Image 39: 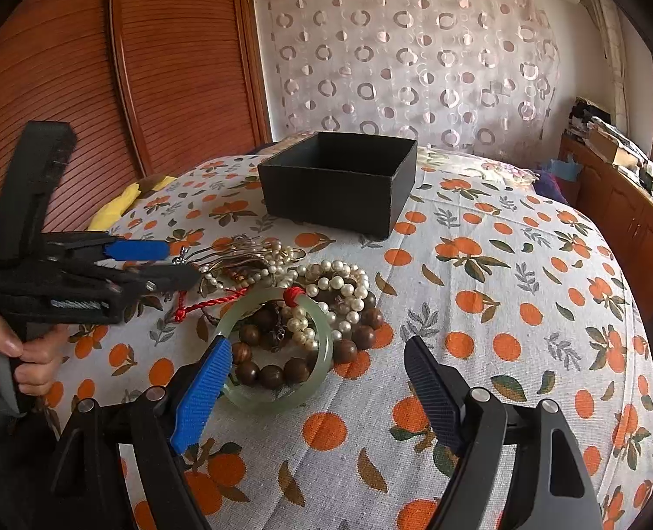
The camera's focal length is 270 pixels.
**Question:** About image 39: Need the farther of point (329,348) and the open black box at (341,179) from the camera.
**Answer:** The open black box at (341,179).

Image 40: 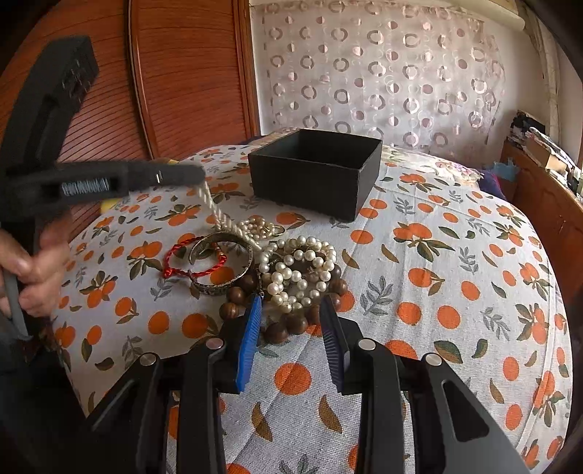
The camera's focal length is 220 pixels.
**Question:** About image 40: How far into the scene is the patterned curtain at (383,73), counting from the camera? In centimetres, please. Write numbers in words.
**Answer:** One hundred thirty-nine centimetres.

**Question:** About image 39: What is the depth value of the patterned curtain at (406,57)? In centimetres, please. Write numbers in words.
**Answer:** One hundred forty-six centimetres.

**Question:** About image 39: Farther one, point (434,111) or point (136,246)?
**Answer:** Point (434,111).

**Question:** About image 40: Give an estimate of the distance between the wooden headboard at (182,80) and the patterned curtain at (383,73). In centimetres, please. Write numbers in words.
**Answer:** One hundred sixty-two centimetres.

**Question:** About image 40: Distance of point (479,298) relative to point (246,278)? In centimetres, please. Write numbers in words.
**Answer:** Twenty centimetres.

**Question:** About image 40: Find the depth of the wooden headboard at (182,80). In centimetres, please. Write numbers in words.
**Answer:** Seventy-four centimetres.

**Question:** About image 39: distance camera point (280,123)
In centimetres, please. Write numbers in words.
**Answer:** Two hundred sixteen centimetres.

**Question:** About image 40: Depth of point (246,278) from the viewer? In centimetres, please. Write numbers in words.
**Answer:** Sixteen centimetres.

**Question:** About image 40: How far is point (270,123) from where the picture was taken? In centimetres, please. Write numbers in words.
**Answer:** Two hundred sixteen centimetres.

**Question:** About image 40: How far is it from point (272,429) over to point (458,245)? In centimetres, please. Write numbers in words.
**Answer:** Twenty-three centimetres.

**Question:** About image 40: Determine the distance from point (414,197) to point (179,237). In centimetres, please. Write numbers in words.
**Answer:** Twenty-nine centimetres.

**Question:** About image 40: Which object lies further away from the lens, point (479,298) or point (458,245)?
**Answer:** Point (458,245).

